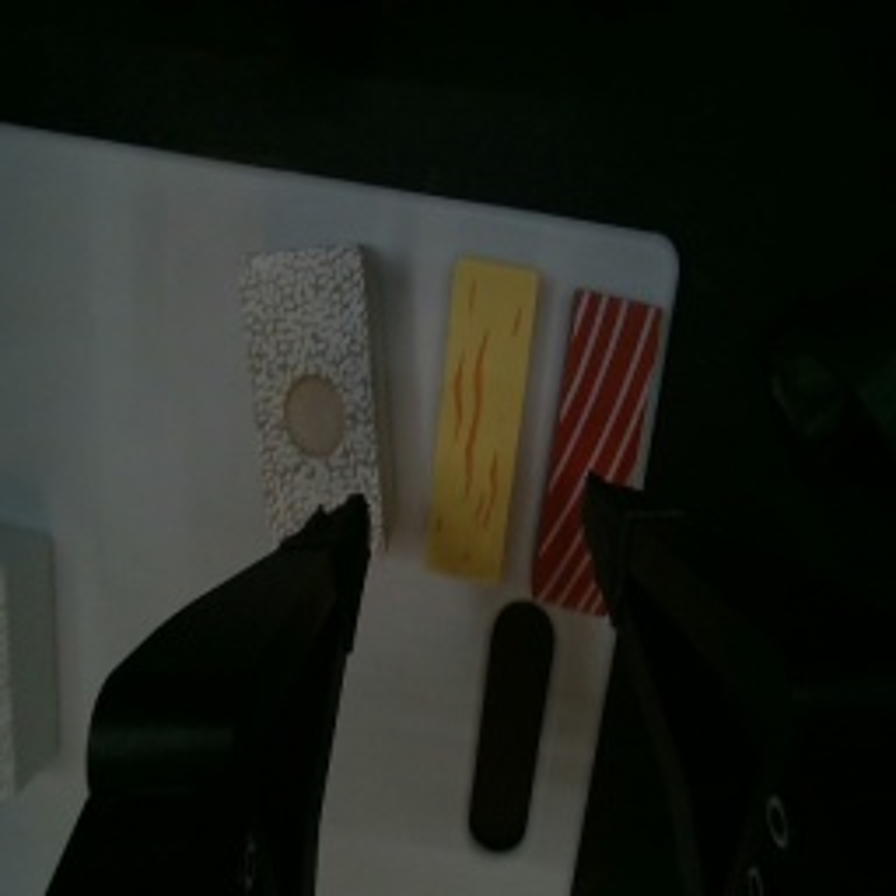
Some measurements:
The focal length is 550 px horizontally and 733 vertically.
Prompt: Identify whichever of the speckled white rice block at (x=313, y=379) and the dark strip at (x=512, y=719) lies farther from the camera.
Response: The dark strip.

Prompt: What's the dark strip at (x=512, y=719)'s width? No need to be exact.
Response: 2 centimeters or so.

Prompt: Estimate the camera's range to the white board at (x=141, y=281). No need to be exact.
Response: Around 18 centimeters.

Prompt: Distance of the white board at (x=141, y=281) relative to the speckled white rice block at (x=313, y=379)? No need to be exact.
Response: About 7 centimeters.

